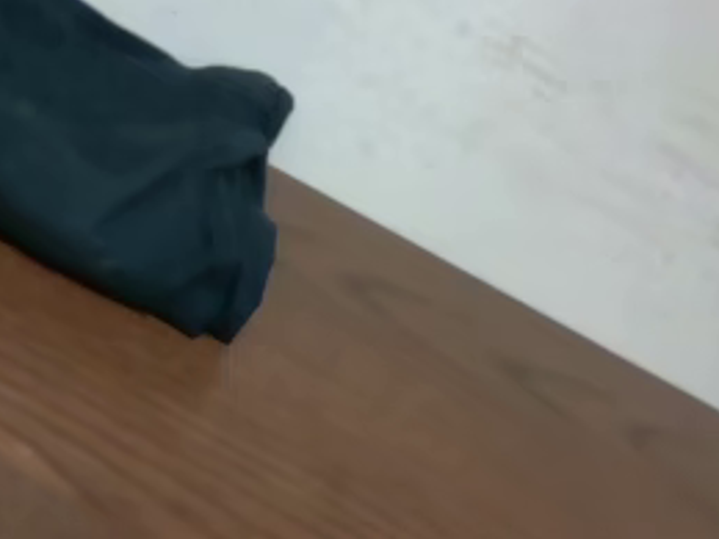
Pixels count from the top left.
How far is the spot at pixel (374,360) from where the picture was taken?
roughly 18.7 inches
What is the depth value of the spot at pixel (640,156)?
roughly 23.3 inches
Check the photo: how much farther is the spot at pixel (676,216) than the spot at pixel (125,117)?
roughly 5.0 inches
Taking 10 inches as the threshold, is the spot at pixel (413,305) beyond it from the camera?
yep
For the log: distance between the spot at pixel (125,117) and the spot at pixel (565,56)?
roughly 10.6 inches
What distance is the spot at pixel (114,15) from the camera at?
roughly 22.3 inches
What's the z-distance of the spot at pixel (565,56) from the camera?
roughly 22.3 inches
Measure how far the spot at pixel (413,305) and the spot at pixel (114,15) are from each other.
roughly 10.3 inches
